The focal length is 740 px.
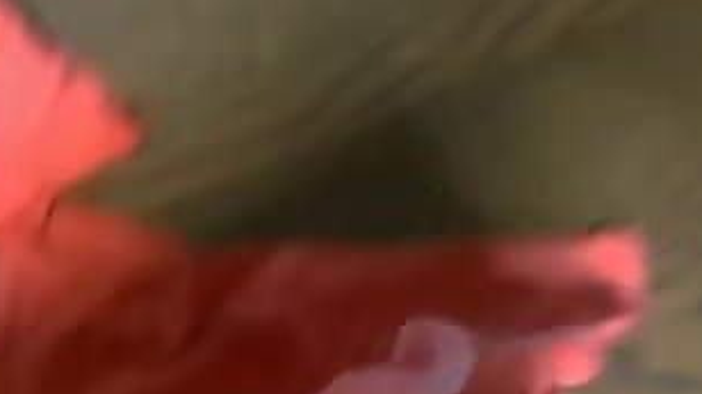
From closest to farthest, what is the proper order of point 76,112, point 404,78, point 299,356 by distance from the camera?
point 299,356
point 404,78
point 76,112

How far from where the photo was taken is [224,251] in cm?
46.8

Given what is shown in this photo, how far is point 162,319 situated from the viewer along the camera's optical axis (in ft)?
1.52

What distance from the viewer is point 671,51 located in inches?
17.63

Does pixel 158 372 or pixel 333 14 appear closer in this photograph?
pixel 158 372

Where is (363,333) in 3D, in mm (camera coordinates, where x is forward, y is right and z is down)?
(435, 7, 81)

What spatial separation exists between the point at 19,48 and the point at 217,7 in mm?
154

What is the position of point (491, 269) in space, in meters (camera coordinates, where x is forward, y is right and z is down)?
(0.433, 0.080, 0.043)

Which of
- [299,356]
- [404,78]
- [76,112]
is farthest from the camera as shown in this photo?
[76,112]

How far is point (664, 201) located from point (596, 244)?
0.04 meters

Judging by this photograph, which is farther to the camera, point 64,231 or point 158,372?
point 64,231

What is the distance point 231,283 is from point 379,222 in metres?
0.10

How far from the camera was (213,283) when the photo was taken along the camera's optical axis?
1.517ft

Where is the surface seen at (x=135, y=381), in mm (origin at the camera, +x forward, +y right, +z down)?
(456, -138, 118)

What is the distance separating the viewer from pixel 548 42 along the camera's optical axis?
1.520 ft

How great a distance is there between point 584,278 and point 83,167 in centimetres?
33.3

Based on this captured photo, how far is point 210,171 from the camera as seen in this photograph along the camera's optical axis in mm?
484

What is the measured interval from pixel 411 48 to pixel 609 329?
0.21 metres

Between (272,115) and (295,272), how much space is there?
107 mm

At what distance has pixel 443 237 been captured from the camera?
0.45m

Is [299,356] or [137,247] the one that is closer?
[299,356]

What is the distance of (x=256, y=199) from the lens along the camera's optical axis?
0.47 m

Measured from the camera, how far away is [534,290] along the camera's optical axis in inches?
16.76
